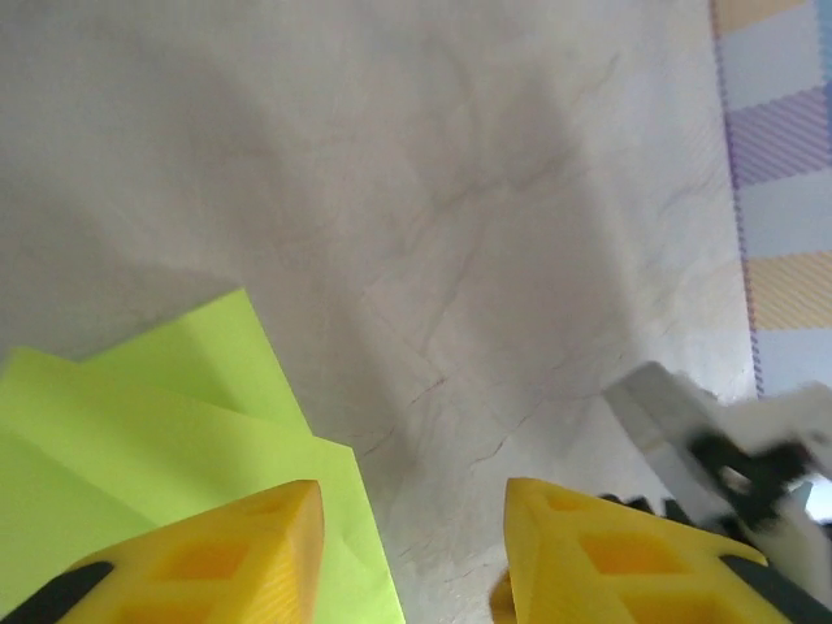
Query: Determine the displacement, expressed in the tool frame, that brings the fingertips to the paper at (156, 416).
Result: 0.076 m to the left, 0.021 m down and 0.055 m forward.
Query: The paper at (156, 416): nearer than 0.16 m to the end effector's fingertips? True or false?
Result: True.
